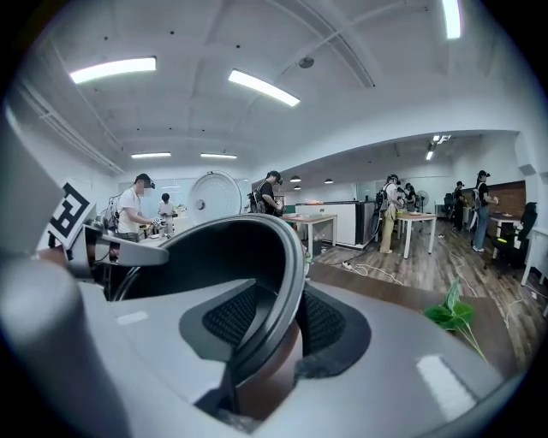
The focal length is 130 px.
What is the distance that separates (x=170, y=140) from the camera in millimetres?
3448

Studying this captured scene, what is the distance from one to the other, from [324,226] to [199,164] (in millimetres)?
5232

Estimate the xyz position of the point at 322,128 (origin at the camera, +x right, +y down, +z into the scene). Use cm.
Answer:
(110.9, -215.4, 268.3)

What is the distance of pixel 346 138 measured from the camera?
2296mm

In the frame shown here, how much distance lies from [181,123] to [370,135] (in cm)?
489.2

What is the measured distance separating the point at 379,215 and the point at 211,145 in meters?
5.760

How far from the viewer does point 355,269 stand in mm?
1707

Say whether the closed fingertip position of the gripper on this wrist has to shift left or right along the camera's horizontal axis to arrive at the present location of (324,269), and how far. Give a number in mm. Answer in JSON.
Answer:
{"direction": "right", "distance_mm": 233}

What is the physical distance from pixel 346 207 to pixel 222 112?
400.5 cm

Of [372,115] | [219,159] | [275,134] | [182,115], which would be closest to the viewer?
[372,115]

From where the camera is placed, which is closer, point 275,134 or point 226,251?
point 226,251

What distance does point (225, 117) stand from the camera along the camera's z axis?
3066 mm

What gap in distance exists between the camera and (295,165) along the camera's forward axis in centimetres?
358.4

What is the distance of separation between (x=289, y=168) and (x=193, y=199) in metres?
3.731

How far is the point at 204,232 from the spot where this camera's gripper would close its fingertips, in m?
0.115

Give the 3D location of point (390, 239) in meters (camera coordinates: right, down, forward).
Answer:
(2.112, 0.403, 1.941)

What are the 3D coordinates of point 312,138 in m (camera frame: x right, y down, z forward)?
(0.915, -2.050, 2.974)

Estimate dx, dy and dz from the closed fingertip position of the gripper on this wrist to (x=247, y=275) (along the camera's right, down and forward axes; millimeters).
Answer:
(-33, 28, 62)

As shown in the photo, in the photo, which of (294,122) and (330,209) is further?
(294,122)

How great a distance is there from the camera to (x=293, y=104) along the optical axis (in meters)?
1.809

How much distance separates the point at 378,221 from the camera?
1.992 metres

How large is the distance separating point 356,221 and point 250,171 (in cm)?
497.5

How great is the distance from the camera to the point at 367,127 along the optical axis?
1.894 meters

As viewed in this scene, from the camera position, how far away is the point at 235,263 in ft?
0.564

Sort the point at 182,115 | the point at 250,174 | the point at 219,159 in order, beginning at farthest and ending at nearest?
the point at 250,174 > the point at 219,159 > the point at 182,115

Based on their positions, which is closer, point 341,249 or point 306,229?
point 341,249

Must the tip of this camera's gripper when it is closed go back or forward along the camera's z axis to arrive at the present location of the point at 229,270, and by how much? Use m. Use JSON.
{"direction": "forward", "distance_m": 0.066}
